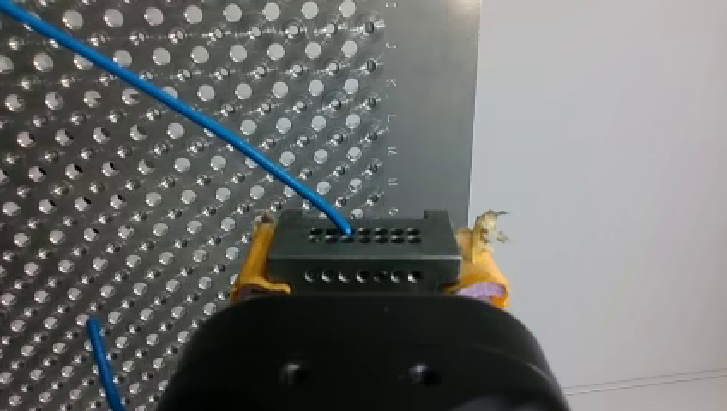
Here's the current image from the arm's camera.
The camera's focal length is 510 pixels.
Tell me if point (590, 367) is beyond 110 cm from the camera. Nope.
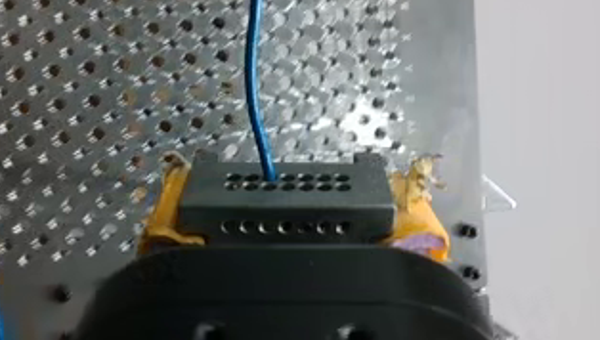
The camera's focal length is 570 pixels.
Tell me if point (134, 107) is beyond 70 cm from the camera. Nope.
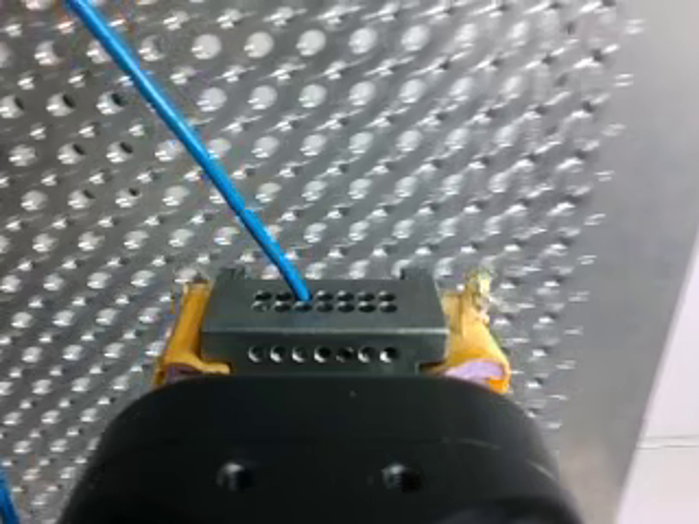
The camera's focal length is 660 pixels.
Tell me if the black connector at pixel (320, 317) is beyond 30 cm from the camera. Nope.
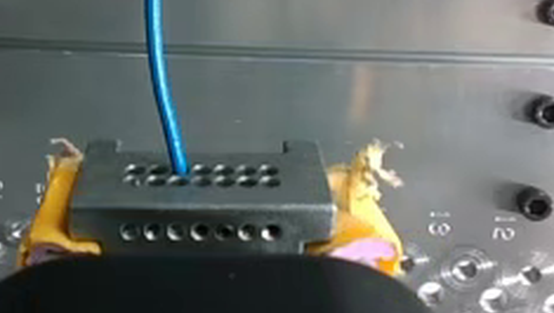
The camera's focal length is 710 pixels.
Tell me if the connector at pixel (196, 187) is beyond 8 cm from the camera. Yep.
